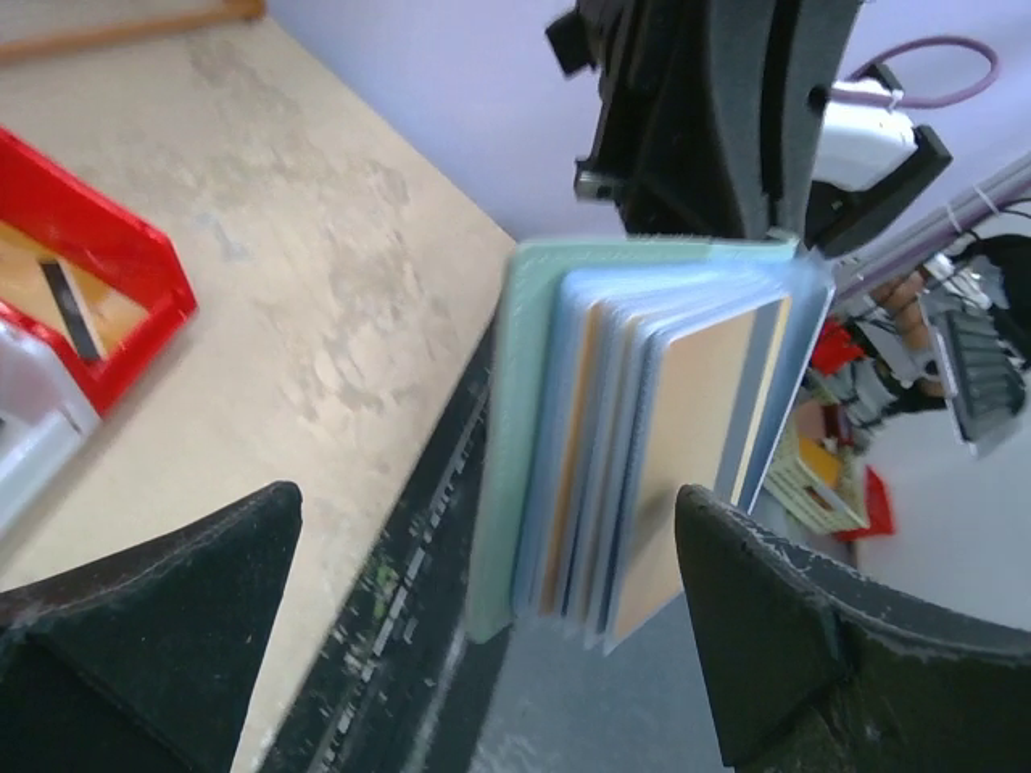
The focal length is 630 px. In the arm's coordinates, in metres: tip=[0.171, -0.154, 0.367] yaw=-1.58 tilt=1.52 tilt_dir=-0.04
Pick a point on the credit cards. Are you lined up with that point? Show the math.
Credit cards: at (693, 435)
Going straight down, the gripper lands at: (489, 497)
Offset right in the picture ~ 0.031 m
Offset up in the picture ~ 0.009 m
Picture right, in the arm's axes = (cos(yaw), sin(yaw)) = (cos(-1.58), sin(-1.58)) = (-0.009, -1.000)
Picture up, in the arm's axes = (-sin(yaw), cos(yaw)) = (1.000, -0.009)
Move = offset right * picture right + offset up * picture up = 0.031 * (-0.009, -1.000) + 0.009 * (1.000, -0.009) = (0.009, -0.031) m
New position = tip + move = (0.171, -0.154) + (0.009, -0.031) = (0.180, -0.185) m
Length of the move = sqrt(0.009**2 + (-0.031)**2) = 0.032 m
Lined up (within 0.02 m)? 0.032 >= 0.02, so no
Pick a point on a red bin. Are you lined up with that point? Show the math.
Red bin: at (121, 266)
Going straight down, the gripper lands at: (489, 497)
Offset right in the picture ~ -0.130 m
Offset up in the picture ~ 0.287 m
Picture right, in the arm's axes = (cos(yaw), sin(yaw)) = (cos(-1.58), sin(-1.58)) = (-0.009, -1.000)
Picture up, in the arm's axes = (-sin(yaw), cos(yaw)) = (1.000, -0.009)
Move = offset right * picture right + offset up * picture up = -0.130 * (-0.009, -1.000) + 0.287 * (1.000, -0.009) = (0.288, 0.127) m
New position = tip + move = (0.171, -0.154) + (0.288, 0.127) = (0.459, -0.027) m
Length of the move = sqrt(0.288**2 + 0.127**2) = 0.315 m
Lined up (within 0.02 m)? 0.315 >= 0.02, so no
